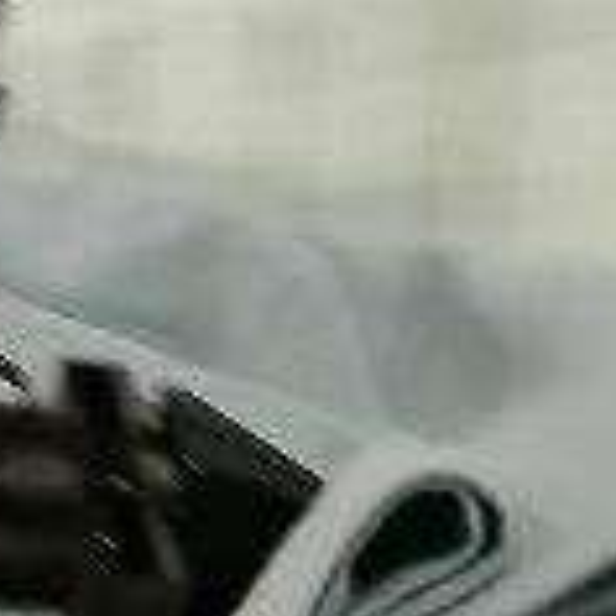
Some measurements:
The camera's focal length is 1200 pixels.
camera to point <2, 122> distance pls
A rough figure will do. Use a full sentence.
From the lens, point <2, 122> is about 56cm away.
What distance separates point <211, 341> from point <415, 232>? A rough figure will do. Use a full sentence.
The distance separating point <211, 341> and point <415, 232> is roughly 9cm.
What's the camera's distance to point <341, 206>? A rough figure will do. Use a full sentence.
Point <341, 206> sits 47cm from the camera.
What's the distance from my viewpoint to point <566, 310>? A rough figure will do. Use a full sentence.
The camera depth at point <566, 310> is 42cm.
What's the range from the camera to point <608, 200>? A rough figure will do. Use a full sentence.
Along the camera's viewing axis, point <608, 200> is 42cm out.
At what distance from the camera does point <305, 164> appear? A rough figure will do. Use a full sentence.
The camera depth at point <305, 164> is 48cm.
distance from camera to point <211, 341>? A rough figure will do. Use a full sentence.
The camera sees point <211, 341> at a depth of 48cm.
